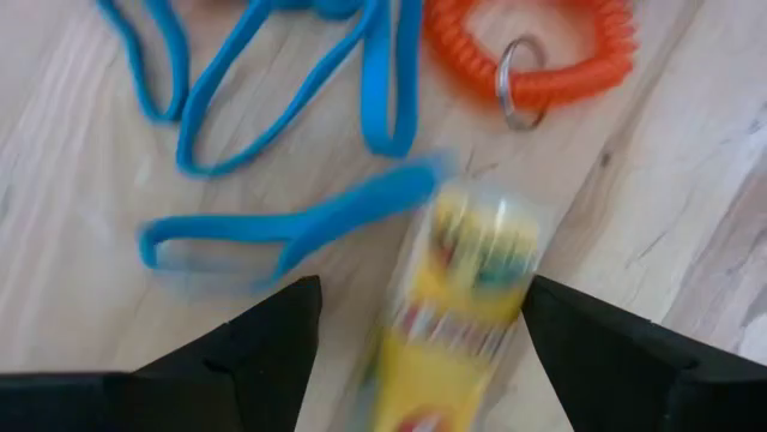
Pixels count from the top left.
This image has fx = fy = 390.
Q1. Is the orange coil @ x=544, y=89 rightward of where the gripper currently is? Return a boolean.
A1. true

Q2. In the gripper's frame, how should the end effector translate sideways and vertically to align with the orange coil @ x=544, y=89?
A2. right by 3.2 centimeters, up by 5.3 centimeters

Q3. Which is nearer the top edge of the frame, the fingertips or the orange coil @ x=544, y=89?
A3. the orange coil @ x=544, y=89

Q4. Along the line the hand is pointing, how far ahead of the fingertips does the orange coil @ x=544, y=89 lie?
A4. 1.2 centimeters

